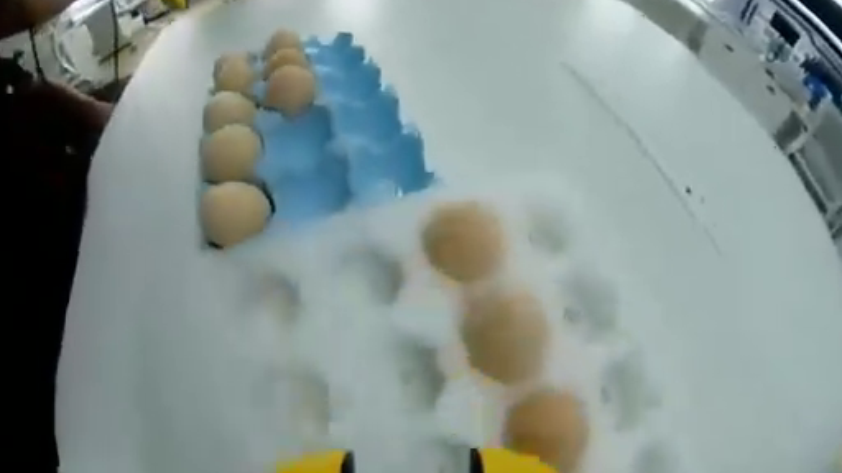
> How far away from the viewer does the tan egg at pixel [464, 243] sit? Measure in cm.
about 15.5 centimetres
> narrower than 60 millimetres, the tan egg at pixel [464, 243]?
yes
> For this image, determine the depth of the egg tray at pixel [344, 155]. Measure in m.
about 0.191 metres
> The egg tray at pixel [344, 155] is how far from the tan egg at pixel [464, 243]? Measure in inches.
about 3.7 inches
